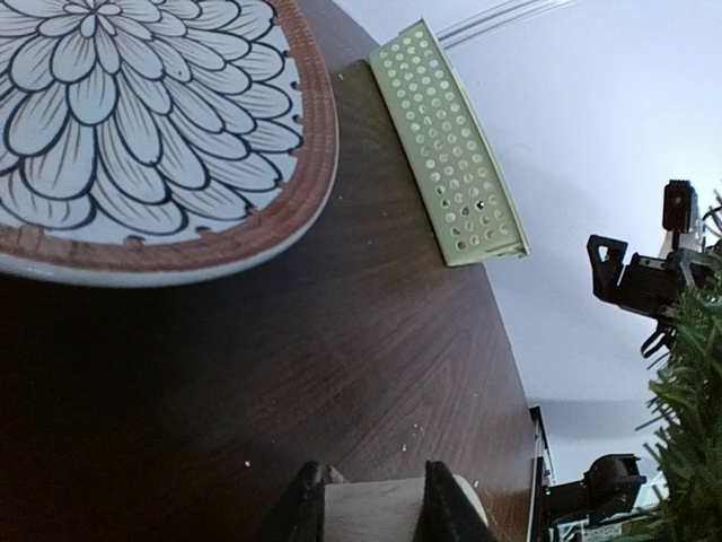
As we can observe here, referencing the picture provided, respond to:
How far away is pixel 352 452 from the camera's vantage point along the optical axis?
15.0 centimetres

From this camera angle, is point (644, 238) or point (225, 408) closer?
point (225, 408)

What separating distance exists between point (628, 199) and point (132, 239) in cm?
69.4

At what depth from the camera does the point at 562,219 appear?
1.946ft

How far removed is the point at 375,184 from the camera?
278mm

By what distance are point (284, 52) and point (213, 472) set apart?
0.172 metres

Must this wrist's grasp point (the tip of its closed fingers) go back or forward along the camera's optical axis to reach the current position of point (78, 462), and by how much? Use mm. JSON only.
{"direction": "back", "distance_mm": 32}

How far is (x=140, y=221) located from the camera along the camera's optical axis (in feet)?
0.251

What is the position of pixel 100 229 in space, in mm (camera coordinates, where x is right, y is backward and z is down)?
(-55, -63, -11)

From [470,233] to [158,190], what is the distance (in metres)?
0.310

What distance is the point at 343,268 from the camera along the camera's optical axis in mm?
197

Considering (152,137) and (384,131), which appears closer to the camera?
(152,137)

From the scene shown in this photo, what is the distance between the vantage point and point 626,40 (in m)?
0.479

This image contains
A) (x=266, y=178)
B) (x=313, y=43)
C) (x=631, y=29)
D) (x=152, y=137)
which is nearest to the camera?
(x=152, y=137)

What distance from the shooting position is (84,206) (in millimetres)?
66

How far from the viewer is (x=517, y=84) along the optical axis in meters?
0.579

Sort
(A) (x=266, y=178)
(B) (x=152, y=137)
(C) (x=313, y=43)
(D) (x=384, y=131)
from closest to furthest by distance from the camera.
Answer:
(B) (x=152, y=137) → (A) (x=266, y=178) → (C) (x=313, y=43) → (D) (x=384, y=131)

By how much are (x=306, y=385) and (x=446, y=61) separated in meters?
0.357

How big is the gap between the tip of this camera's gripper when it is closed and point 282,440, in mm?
41

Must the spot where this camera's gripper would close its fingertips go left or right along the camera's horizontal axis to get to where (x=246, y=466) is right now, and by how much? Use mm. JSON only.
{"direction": "left", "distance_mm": 39}

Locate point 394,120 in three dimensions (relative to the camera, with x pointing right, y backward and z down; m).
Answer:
(0.025, -0.385, -0.175)

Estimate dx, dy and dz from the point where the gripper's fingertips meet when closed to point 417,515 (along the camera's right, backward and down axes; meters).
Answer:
(0.012, 0.003, 0.010)

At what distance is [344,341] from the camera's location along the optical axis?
17.4 centimetres

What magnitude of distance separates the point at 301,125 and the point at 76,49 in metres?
0.092

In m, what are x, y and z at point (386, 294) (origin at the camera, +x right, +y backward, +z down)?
(0.009, -0.231, 0.007)

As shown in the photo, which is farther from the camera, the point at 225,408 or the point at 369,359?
the point at 369,359

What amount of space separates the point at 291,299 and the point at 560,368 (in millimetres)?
632
